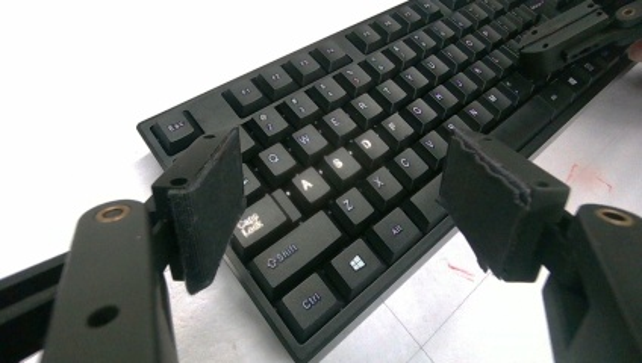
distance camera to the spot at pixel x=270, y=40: 21.4 cm
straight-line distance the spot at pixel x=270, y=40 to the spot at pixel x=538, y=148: 17.4 cm
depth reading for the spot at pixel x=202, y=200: 8.1 cm
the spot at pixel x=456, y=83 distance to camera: 18.8 cm
